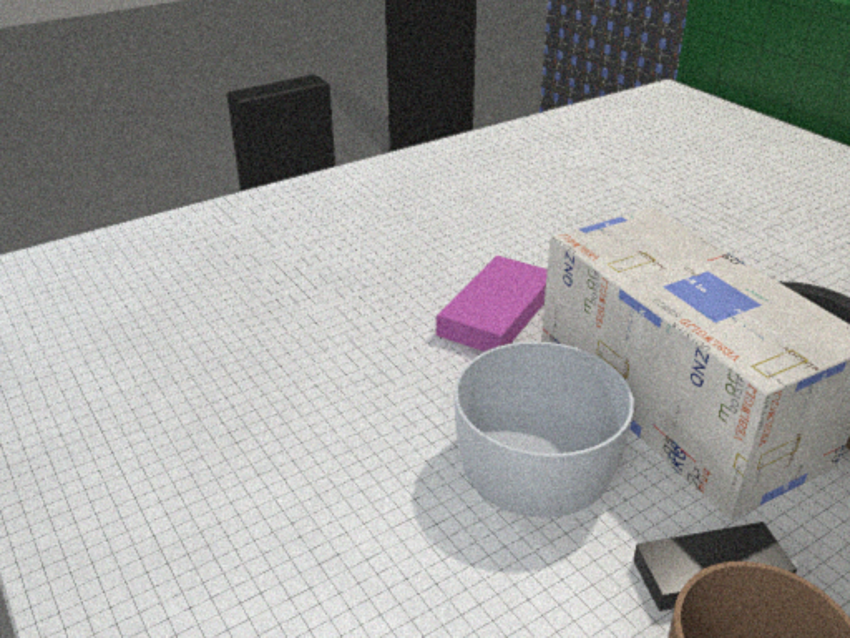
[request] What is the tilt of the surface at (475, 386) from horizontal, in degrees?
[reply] 86°.
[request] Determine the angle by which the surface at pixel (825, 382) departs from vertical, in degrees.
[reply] 0°.
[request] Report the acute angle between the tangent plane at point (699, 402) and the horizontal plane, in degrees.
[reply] 90°.
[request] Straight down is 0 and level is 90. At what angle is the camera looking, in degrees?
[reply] 55°.
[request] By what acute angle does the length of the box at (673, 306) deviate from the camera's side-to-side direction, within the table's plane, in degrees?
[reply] 61°.
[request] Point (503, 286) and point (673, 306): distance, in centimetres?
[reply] 18.1 cm.
